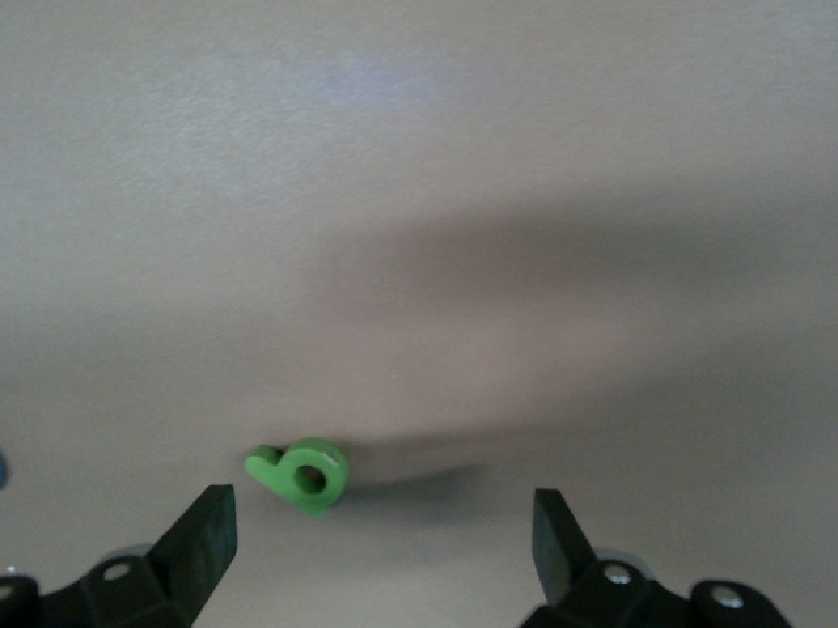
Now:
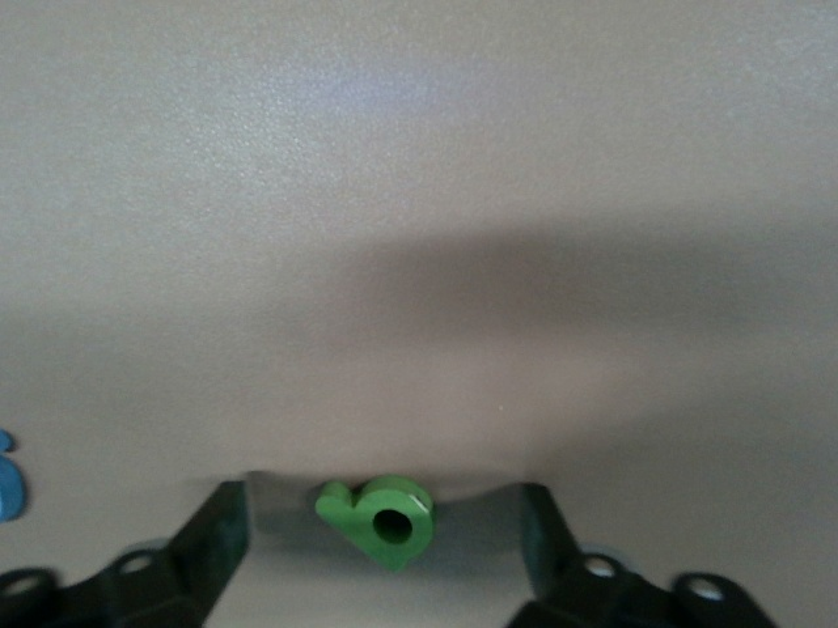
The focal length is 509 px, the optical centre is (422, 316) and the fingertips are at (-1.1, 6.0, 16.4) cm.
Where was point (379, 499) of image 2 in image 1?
[297, 457]
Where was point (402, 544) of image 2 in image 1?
[318, 494]
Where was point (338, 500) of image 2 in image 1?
[263, 459]
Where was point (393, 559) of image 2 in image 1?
[312, 506]
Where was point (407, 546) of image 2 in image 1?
[323, 495]
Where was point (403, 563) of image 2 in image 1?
[323, 509]
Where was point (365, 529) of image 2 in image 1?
[286, 482]
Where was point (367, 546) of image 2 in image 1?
[289, 495]
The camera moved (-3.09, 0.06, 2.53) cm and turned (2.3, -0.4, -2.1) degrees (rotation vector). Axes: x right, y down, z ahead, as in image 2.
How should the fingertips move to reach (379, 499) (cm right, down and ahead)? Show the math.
Same point in image 1: (297, 457)
Lens distortion: small
Without the rotation = (297, 457) rotated by (-2.3, 0.4, 2.1) degrees = (294, 474)
Shift in x = 294 - 379 = -85 px
Pixels from centre = 294 - 422 = -128 px
Depth = (focal length * move right - pixels from centre * move ahead) / shift = (509 * (-3.09) - (-128) * 2.53) / (-85) = (-1572.81 - (-323.84)) / (-85) = -1248.97 / (-85) = 14.7 cm
Right of the camera = (x - centre x) * depth / focal length = (379 - 422) * 14.7 / 509 = -1.2 cm
Down from the camera = (y - centre y) * depth / focal length = (499 - 316) * 14.7 / 509 = 5.3 cm
Offset = (right, down, depth) - fingertips = (-1.2, 5.3, 14.7) - (-1.1, 6.0, 16.4) = (-0.1, -0.7, -1.7) cm
Between the fingers? yes
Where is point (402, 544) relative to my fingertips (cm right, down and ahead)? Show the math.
Same point in image 1: (318, 494)
Lens distortion: small
Without the rotation = (318, 494) rotated by (-2.3, 0.4, 2.1) degrees = (313, 513)
Shift in x = 313 - 402 = -89 px
Pixels from centre = 313 - 422 = -109 px
Depth = (focal length * move right - pixels from centre * move ahead) / shift = (509 * (-3.09) - (-109) * 2.53) / (-89) = (-1572.81 - (-275.77)) / (-89) = -1297.04 / (-89) = 14.6 cm
Right of the camera = (x - centre x) * depth / focal length = (402 - 422) * 14.6 / 509 = -0.6 cm
Down from the camera = (y - centre y) * depth / focal length = (544 - 316) * 14.6 / 509 = 6.5 cm
Offset = (right, down, depth) - fingertips = (-0.6, 6.5, 14.6) - (-1.1, 6.0, 16.4) = (0.5, 0.5, -1.8) cm
Between the fingers? yes
